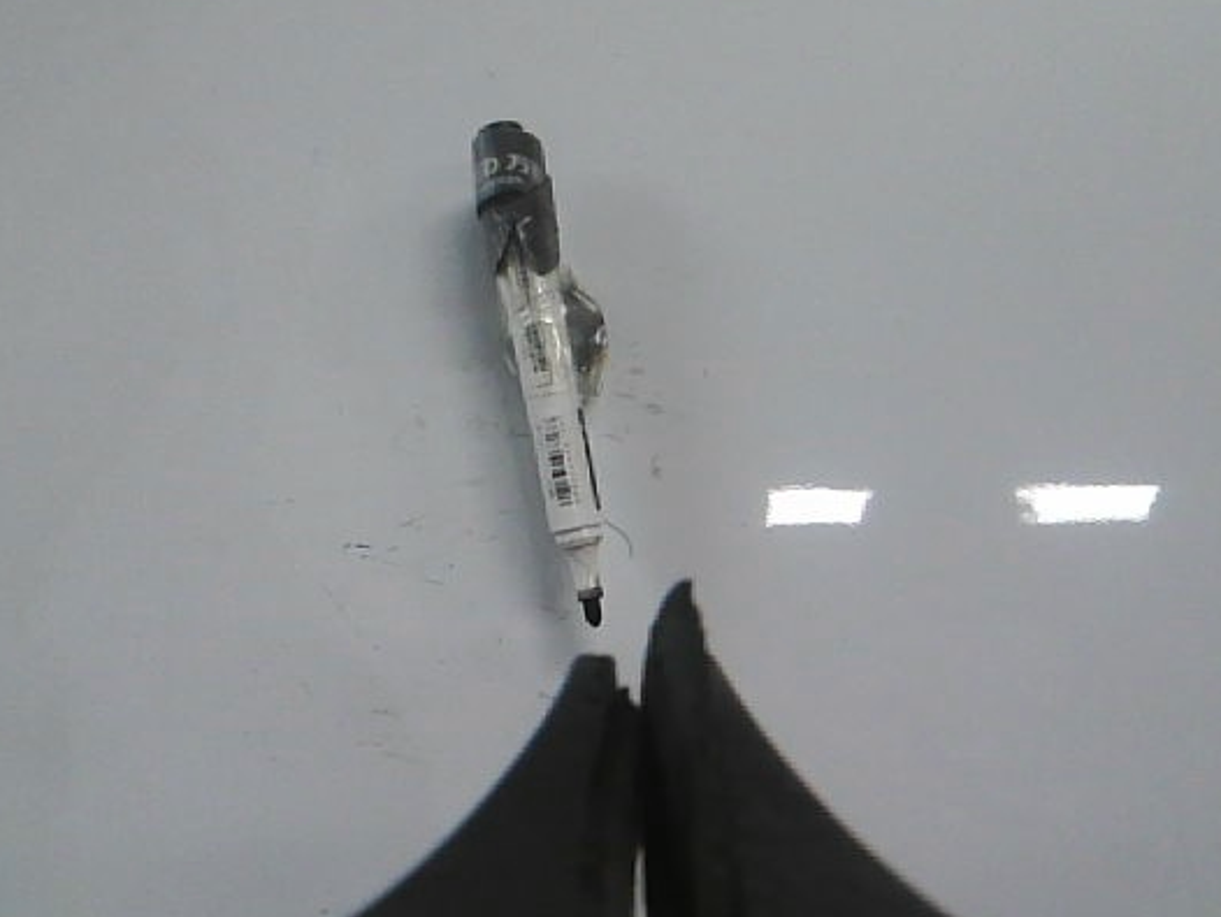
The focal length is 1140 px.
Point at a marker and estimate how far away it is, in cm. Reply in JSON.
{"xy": [558, 328], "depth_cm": 30.8}
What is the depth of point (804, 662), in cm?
31.6
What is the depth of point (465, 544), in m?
0.32
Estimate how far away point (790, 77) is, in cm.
33.7
